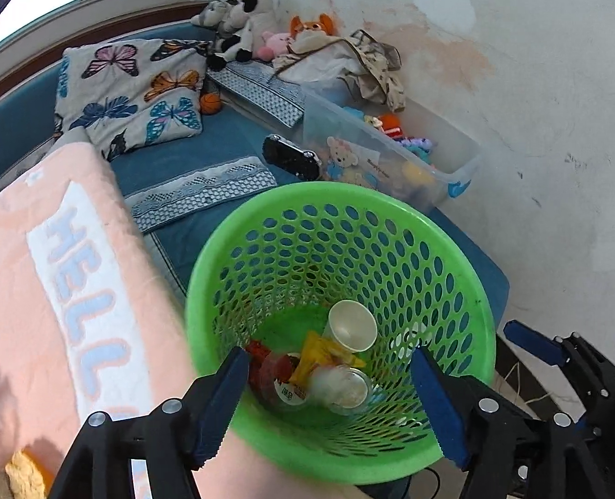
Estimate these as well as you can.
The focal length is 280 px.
<question>Estimate the distance from the camera to the surface at (476, 203).</question>
<answer>27.6 inches.</answer>
<question>Depth reading at the surface at (163, 428)?</question>
<answer>2.3 inches.</answer>
<question>dist the surface at (286, 404) to the surface at (310, 410)?</question>
<answer>1.6 inches.</answer>
